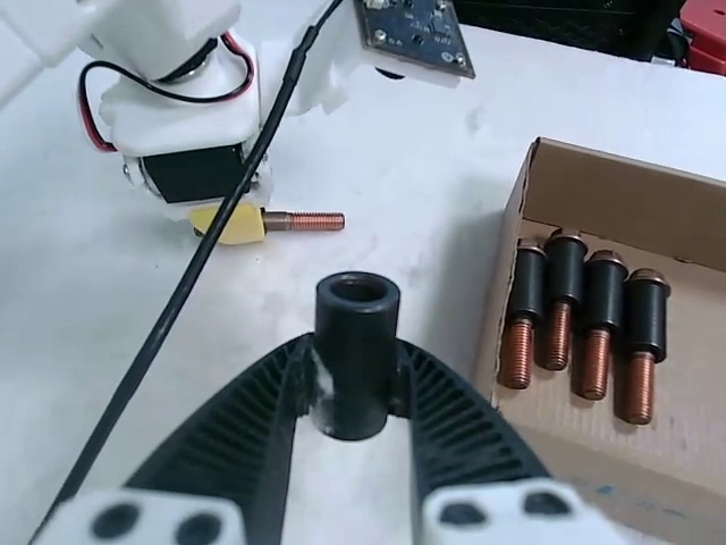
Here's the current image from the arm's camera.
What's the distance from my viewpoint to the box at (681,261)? 26.6 centimeters
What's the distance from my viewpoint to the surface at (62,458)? 18.9 centimeters
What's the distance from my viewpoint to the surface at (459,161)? 30.6 centimeters
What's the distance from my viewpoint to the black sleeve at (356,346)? 11.9 centimeters
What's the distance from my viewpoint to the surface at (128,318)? 22.6 centimeters
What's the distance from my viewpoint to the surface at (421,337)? 23.0 centimeters
